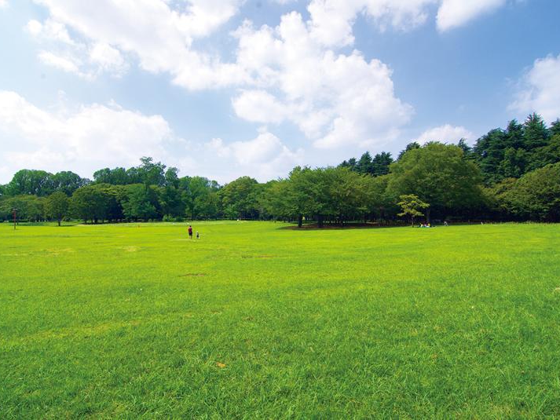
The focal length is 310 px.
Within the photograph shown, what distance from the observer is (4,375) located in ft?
15.1

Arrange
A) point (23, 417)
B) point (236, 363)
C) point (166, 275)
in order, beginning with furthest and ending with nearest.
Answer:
point (166, 275) → point (236, 363) → point (23, 417)

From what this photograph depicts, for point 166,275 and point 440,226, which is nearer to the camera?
point 166,275

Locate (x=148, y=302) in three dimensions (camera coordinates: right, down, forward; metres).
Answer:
(-3.75, 2.65, 8.65)

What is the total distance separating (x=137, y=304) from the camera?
27.9 feet

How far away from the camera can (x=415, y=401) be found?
13.4ft

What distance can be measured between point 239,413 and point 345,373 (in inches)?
67.7

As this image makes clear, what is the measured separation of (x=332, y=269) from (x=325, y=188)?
51.8 m

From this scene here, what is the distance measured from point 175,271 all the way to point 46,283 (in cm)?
478

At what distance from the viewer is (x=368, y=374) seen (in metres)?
4.66

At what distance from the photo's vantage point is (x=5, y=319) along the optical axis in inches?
283

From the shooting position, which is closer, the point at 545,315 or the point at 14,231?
the point at 545,315

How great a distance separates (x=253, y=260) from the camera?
675 inches

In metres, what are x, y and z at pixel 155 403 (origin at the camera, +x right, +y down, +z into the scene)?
(-1.64, 2.54, 3.99)

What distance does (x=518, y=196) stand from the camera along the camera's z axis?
197 ft

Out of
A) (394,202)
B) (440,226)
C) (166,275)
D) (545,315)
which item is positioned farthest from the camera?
(394,202)

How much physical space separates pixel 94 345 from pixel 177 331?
60.2 inches

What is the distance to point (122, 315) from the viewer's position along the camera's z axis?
7522 mm

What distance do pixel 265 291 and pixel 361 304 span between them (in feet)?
10.1

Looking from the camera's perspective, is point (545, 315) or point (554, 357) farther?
point (545, 315)

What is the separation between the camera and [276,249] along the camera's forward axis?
75.7 feet

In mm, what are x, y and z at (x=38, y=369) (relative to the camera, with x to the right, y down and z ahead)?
(-3890, 2574, 4814)

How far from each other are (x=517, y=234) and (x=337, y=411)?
32.1 meters
